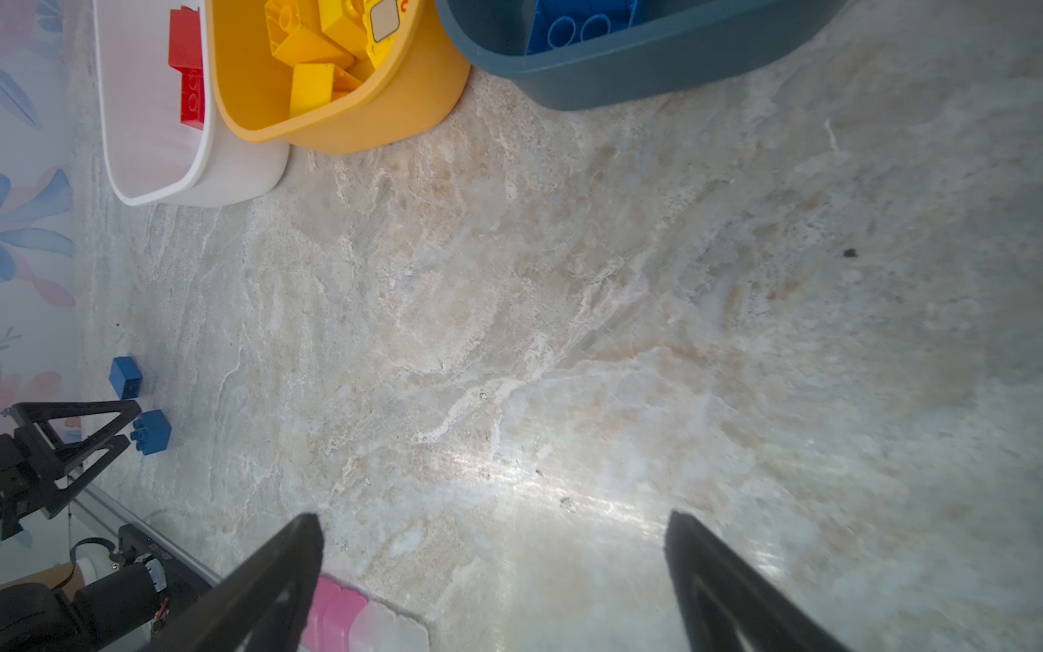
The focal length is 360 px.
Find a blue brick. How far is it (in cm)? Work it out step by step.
Location: (150, 436)
Edge pixels: (144, 412), (157, 451)
Apparent size = √((157 - 144)² + (451 - 412)²) = 41 px
Actual size ≈ 4.3 cm
Distance = focal length × actual size / apparent size = 360 × 4.3 / 41 = 37.8 cm
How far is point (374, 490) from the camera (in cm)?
27.0
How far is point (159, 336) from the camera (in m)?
0.411
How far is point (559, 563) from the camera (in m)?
0.207
